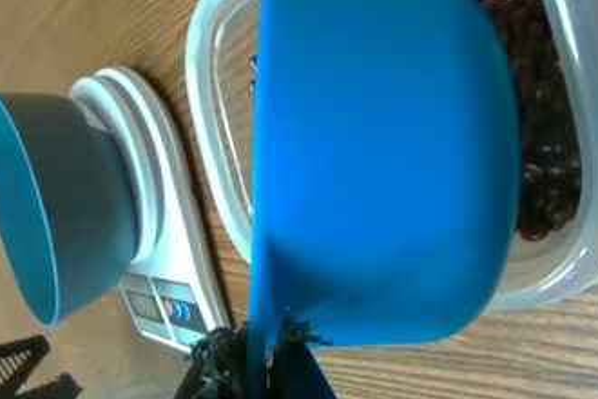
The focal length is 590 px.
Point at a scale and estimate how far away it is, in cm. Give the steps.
Pixel: (169, 285)
Opposite edges: (110, 67), (187, 352)
Span in the image = √((187 − 110)² + (352 − 67)²) = 295 px
Physical span ≈ 22.1 cm
Distance from the camera = focal length × physical span ÷ span in the image = 590 × 22.1 ÷ 295 = 44.2 cm
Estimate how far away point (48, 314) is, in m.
0.42
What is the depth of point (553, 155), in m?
0.15
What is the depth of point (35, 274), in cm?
46.2
